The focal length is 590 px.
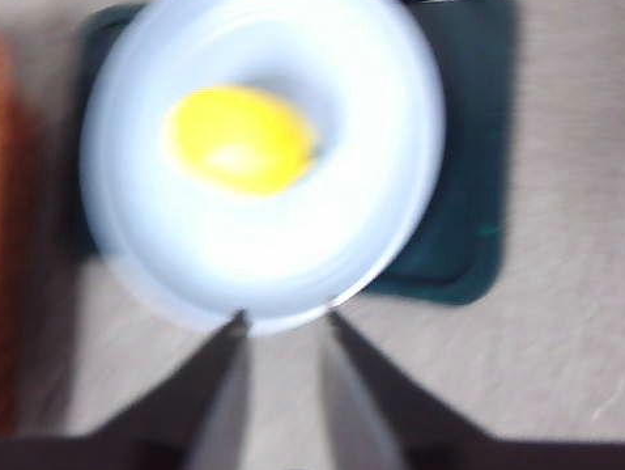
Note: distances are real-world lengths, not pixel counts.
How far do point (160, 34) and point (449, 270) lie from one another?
7.97 inches

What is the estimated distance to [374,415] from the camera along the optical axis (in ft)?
0.291

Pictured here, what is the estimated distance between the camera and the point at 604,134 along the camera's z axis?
268mm

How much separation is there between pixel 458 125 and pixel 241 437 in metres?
0.209

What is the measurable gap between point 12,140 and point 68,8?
0.107 m

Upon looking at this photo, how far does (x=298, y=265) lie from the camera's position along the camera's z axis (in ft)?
0.988

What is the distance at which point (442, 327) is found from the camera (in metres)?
0.287

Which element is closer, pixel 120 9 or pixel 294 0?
pixel 294 0

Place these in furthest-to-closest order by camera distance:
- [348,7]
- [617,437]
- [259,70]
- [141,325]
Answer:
[141,325] → [259,70] → [348,7] → [617,437]

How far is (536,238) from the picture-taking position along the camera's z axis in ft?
0.902

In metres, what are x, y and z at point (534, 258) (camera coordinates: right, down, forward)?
(0.101, 0.011, 0.275)

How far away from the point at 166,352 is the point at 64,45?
0.697ft

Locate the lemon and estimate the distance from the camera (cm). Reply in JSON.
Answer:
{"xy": [239, 139], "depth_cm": 26.4}

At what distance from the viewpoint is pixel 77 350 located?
35.8 cm

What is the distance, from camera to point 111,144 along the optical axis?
327 millimetres

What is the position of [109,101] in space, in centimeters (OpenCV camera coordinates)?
(-11.5, -7.5, 32.6)

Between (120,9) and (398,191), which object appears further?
(120,9)

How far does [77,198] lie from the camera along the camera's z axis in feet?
1.186
